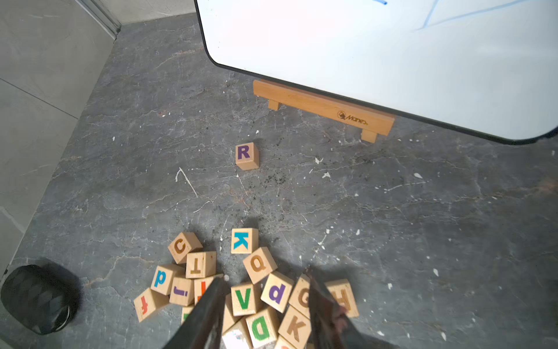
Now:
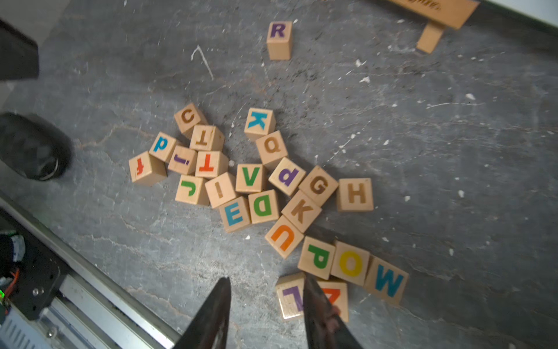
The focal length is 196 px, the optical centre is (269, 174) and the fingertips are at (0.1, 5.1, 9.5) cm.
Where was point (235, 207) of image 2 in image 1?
[236, 334]
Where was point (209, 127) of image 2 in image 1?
[200, 254]
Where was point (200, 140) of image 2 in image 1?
[194, 268]
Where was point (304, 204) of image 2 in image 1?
[297, 321]
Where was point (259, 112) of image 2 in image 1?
[241, 232]
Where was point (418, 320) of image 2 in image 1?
out of view
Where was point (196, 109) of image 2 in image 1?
[186, 237]
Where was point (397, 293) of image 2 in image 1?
out of view
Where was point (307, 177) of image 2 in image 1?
[294, 291]
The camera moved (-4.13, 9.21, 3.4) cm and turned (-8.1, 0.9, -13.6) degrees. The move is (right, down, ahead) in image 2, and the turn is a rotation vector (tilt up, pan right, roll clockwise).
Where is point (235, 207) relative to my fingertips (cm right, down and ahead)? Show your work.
In image 1: (236, 334)
Lens distortion: small, but non-square pixels can throw off triangulation
Depth ≈ 21.3 cm
Right of the camera ≈ -3.7 cm
Down from the camera ≈ 3.3 cm
From the fingertips = (right, down, depth) − fingertips = (-3.7, 3.3, 21.3) − (0.1, 5.1, 9.5) = (-3.8, -1.8, 11.8) cm
Between the fingers? no
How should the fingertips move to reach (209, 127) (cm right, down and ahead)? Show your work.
In image 1: (200, 254)
Lens distortion: small, but non-square pixels can throw off triangulation
Depth ≈ 24.0 cm
Right of the camera ≈ -7.3 cm
Down from the camera ≈ -5.4 cm
From the fingertips = (right, down, depth) − fingertips = (-7.3, -5.4, 24.0) − (0.1, 5.1, 9.5) = (-7.4, -10.5, 14.5) cm
Between the fingers? no
